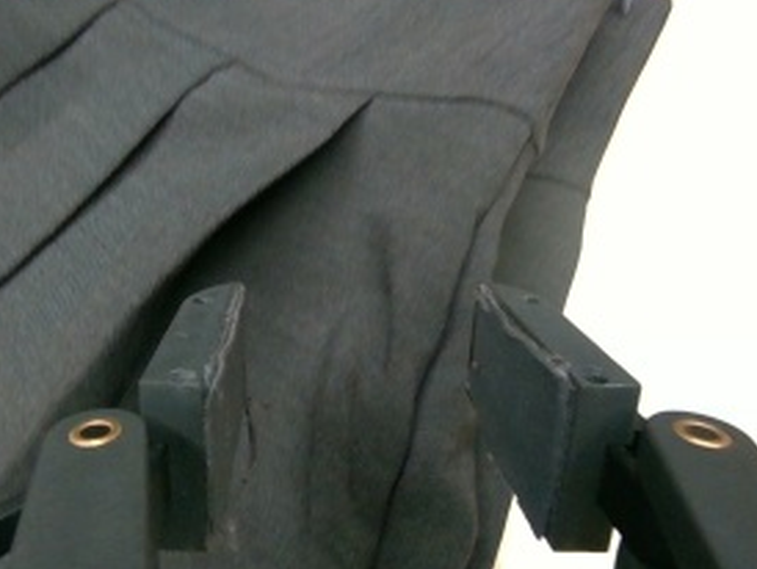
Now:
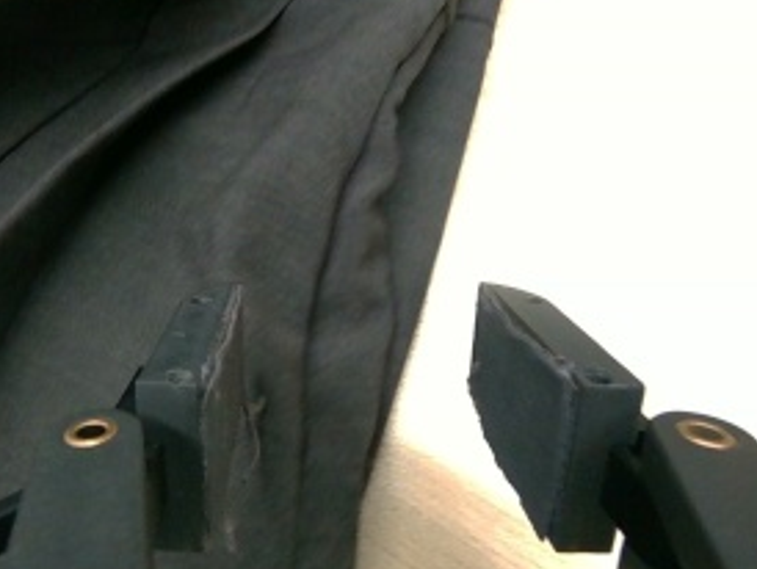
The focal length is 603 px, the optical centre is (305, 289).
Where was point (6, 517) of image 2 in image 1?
on the gripper
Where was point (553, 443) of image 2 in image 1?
on the gripper
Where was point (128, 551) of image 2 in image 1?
on the gripper
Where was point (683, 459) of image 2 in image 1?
on the gripper
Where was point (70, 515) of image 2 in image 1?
on the gripper
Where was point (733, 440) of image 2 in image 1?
on the gripper
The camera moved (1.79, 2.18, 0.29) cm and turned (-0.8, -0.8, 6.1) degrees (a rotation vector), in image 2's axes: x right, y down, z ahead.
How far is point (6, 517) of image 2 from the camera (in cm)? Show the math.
Same point in image 1: it moves with the camera, so can't triangulate
Depth ≈ 6.4 cm
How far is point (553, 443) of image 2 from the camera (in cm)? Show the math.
Same point in image 1: it moves with the camera, so can't triangulate
Depth ≈ 7.0 cm
